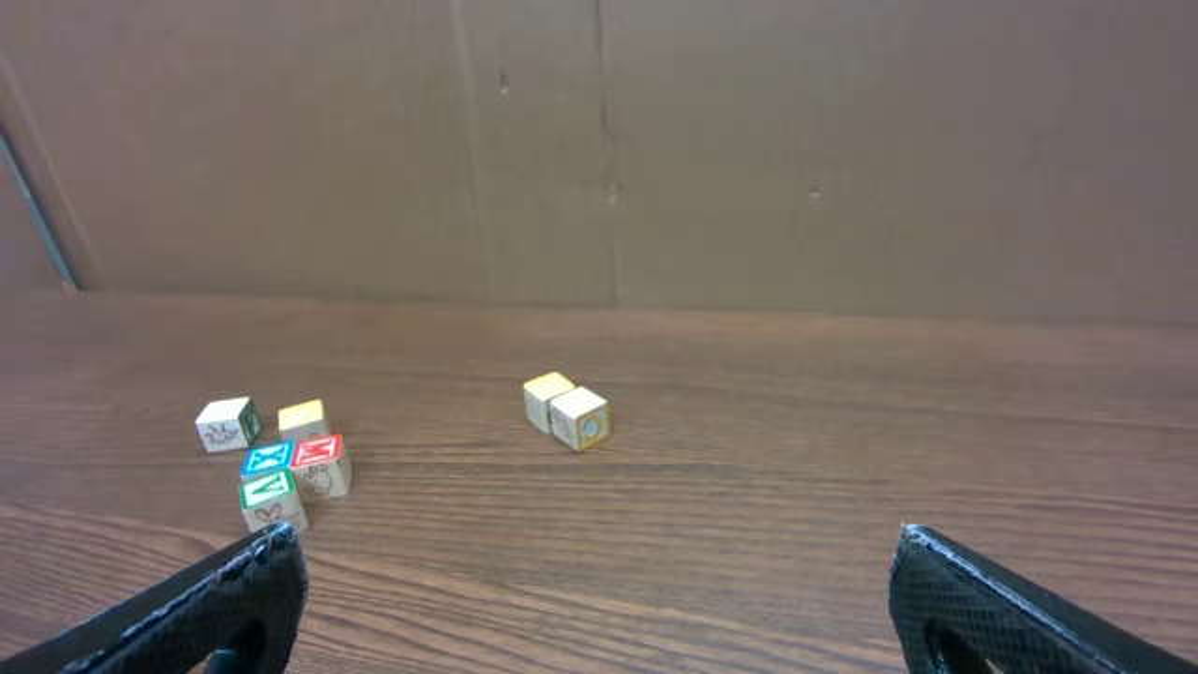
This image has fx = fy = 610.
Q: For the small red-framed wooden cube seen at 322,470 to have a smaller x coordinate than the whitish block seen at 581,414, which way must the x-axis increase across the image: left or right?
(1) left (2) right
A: 2
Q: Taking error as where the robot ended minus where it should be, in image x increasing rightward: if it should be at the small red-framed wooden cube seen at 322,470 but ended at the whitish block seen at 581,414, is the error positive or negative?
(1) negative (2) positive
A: 2
